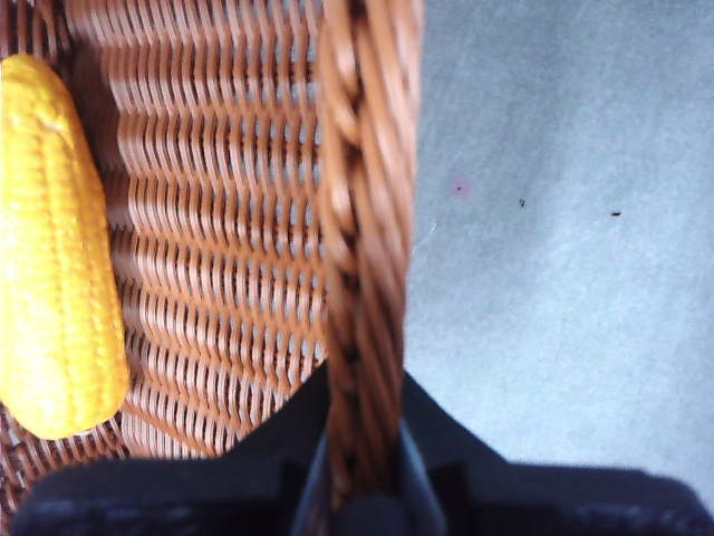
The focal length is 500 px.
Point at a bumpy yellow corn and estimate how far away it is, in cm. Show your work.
Pixel: (63, 360)
Edge pixels: (64, 87), (64, 436)
Size in pixels = 436 - 87 = 349 px
True size ≈ 13.7 cm
Distance from the camera = focal length × true size / size in pixels = 500 × 13.7 / 349 = 19.6 cm
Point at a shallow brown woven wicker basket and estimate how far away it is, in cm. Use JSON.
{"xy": [259, 184], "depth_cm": 17.6}
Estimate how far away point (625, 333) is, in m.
0.306
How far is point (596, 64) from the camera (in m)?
0.278
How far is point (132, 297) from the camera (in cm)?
21.1
